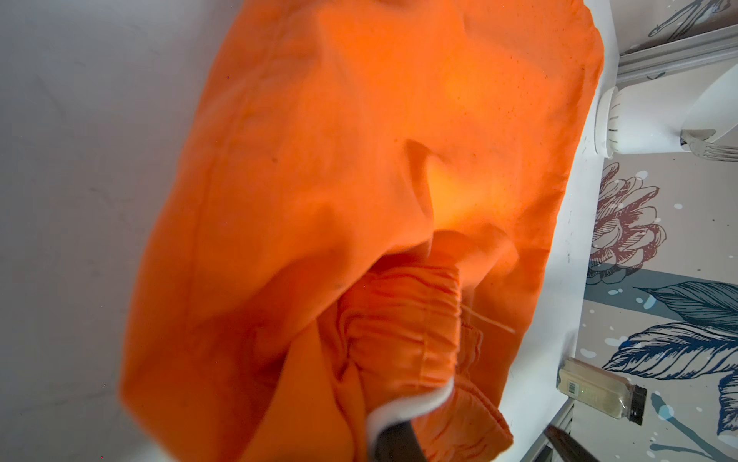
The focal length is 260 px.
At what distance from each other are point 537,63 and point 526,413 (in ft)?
1.340

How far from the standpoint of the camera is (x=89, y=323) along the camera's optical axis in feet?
0.231

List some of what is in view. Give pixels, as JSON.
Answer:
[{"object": "gathered elastic waistband", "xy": [399, 332]}]

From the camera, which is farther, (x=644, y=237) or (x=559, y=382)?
(x=644, y=237)

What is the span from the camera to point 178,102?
0.076 metres

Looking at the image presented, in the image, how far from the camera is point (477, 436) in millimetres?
63

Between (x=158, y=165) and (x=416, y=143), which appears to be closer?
(x=158, y=165)

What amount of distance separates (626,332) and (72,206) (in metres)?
0.830

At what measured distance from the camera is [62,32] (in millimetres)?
61

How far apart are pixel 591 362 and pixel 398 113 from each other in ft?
2.532

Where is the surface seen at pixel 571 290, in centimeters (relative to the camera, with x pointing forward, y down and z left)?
(47.2, 11.0, -37.7)

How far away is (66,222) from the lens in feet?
0.213

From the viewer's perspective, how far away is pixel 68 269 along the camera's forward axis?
6.6cm

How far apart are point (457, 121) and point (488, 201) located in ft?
0.192

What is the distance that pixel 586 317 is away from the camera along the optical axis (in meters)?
0.604

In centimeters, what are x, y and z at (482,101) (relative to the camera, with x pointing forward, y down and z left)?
(16.0, -7.3, -7.3)

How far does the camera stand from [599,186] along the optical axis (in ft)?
1.815

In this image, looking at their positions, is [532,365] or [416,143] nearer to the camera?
[416,143]
